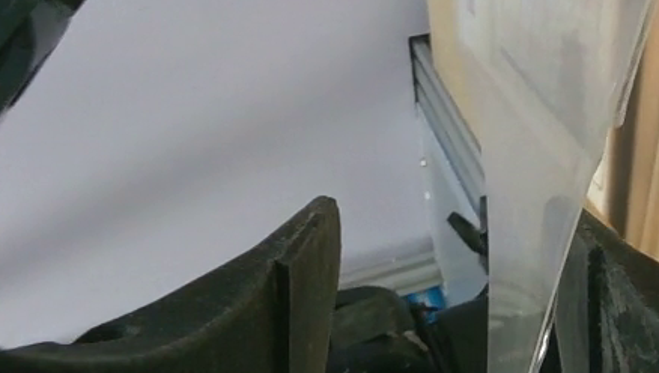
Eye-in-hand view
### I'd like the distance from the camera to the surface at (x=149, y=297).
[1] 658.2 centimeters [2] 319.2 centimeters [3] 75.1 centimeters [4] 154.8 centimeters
[3]

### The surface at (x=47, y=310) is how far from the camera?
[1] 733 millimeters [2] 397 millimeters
[1]

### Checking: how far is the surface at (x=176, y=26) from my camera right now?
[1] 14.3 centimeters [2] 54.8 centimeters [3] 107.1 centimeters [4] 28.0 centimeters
[2]

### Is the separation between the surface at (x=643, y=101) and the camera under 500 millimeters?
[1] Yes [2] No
[1]

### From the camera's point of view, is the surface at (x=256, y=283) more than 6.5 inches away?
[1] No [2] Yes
[1]

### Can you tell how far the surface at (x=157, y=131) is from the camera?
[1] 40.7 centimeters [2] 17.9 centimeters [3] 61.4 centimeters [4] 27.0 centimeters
[3]

